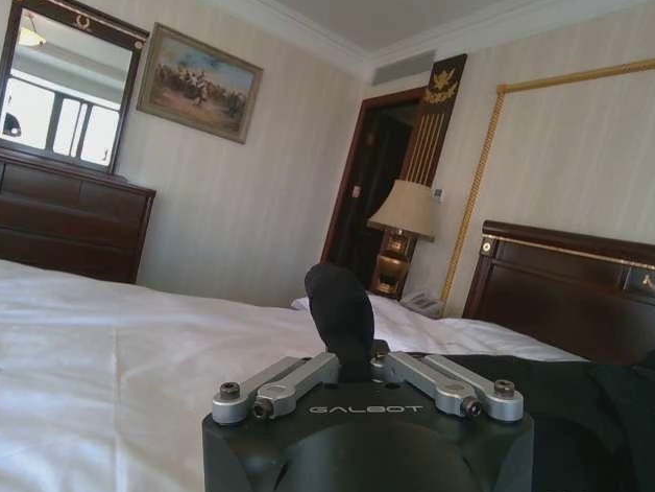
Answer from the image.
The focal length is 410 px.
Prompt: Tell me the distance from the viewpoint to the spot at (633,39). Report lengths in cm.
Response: 185

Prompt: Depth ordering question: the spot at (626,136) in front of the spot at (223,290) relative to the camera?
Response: Yes

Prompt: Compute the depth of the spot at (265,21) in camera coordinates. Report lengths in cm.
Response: 321

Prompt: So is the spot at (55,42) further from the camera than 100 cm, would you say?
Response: Yes

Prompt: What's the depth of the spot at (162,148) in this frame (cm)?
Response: 302

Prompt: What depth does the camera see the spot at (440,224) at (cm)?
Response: 262

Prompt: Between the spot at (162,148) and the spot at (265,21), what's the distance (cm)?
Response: 128

